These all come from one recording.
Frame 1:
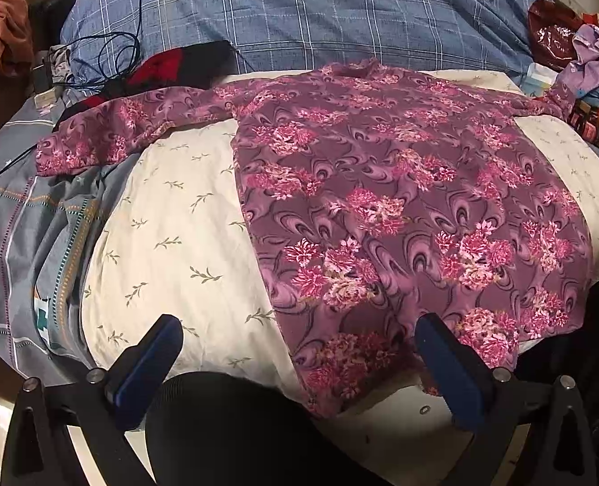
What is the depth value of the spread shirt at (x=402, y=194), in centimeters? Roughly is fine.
23
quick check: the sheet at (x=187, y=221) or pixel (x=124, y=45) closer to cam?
sheet at (x=187, y=221)
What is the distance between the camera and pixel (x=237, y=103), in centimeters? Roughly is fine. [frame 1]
36
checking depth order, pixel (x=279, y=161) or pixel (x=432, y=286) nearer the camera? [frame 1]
pixel (x=432, y=286)
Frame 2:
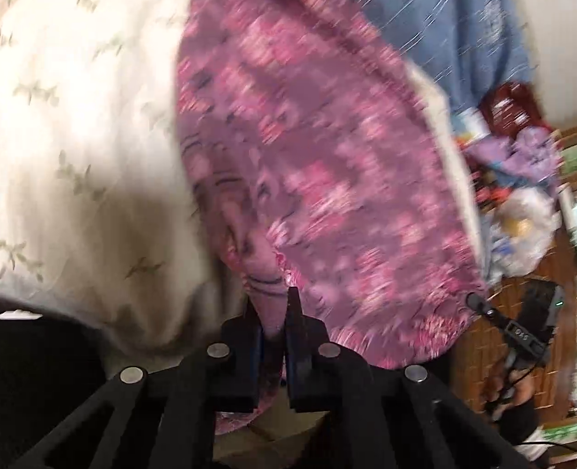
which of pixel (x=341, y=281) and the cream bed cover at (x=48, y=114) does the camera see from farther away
pixel (x=341, y=281)
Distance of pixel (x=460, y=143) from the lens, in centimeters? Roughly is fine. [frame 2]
64
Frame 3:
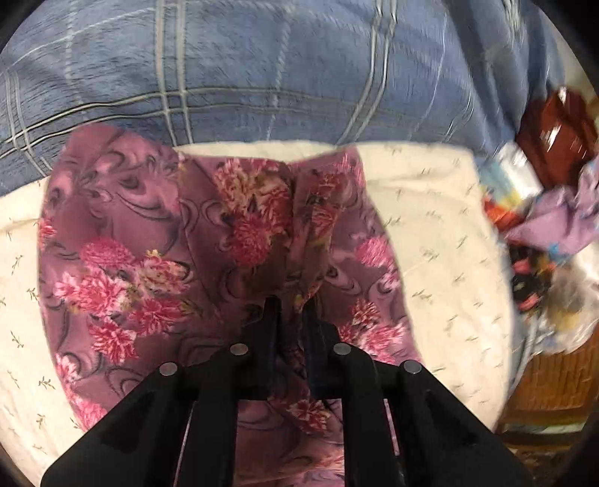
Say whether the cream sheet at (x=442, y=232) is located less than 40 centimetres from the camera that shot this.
Yes.
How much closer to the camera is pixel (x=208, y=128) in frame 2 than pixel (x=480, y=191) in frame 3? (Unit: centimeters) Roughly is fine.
14
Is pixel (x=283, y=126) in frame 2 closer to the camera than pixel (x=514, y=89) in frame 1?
Yes.
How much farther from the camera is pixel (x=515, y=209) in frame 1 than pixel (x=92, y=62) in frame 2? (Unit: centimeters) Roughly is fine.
11
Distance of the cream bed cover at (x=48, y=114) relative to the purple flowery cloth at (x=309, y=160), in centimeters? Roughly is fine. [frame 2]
17
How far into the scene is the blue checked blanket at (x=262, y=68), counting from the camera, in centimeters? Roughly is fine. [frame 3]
13
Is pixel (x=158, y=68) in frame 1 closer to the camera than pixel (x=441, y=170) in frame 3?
No.
